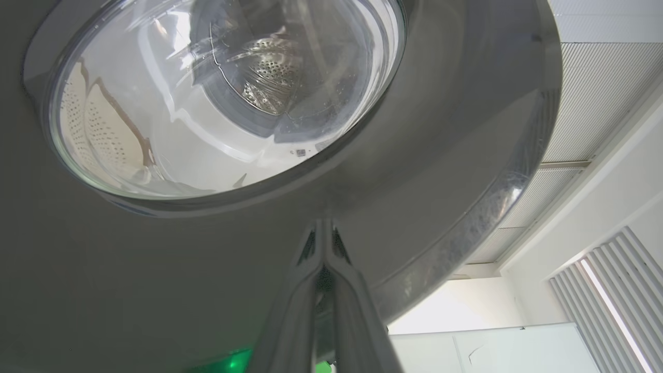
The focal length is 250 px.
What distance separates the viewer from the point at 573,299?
5.245 feet

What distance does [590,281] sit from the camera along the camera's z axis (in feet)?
5.000

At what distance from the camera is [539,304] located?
1842 millimetres

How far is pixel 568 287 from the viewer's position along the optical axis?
5.412 feet

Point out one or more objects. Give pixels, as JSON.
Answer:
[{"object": "washing machine door", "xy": [440, 130]}]
